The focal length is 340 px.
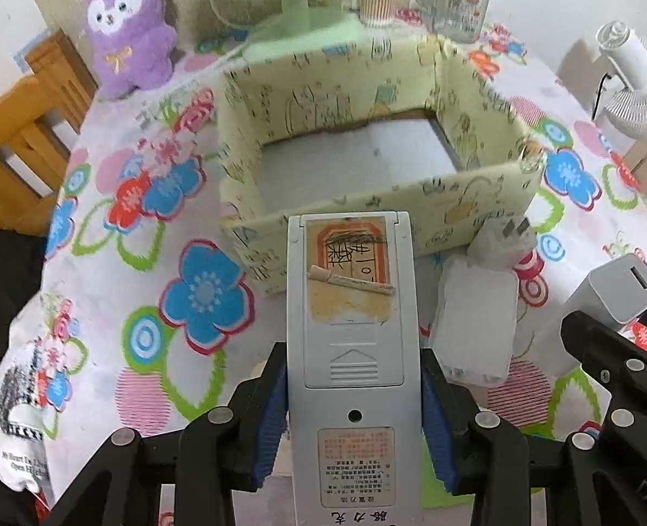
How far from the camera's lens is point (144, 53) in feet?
1.133

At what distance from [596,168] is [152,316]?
49.2 cm

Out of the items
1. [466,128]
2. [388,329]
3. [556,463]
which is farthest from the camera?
[466,128]

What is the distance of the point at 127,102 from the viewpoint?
1.296 feet

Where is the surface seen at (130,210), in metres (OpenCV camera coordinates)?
(-0.203, -0.054, 0.307)

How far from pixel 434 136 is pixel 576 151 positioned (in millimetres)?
189

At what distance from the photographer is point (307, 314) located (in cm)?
11.0

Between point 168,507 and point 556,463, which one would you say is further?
point 168,507

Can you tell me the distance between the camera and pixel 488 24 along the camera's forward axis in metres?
0.426

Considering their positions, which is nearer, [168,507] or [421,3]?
[168,507]

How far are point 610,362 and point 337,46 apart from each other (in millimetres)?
273

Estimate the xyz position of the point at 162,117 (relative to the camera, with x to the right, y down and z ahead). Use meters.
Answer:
(-0.208, -0.185, 0.364)

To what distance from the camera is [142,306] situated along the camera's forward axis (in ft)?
0.858

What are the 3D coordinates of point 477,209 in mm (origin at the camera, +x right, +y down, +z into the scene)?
(99, -35, 199)

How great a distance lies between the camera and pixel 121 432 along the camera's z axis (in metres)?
0.068

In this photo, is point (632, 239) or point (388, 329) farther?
point (632, 239)

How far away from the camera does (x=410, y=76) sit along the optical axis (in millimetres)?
262

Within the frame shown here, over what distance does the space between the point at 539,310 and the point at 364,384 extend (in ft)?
0.683

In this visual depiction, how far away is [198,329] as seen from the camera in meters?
0.250

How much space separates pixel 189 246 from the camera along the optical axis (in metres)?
0.281

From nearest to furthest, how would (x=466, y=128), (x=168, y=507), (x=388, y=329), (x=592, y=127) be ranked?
(x=388, y=329) → (x=168, y=507) → (x=466, y=128) → (x=592, y=127)

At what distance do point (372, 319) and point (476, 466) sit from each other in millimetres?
58

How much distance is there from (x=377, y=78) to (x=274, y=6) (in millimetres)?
326
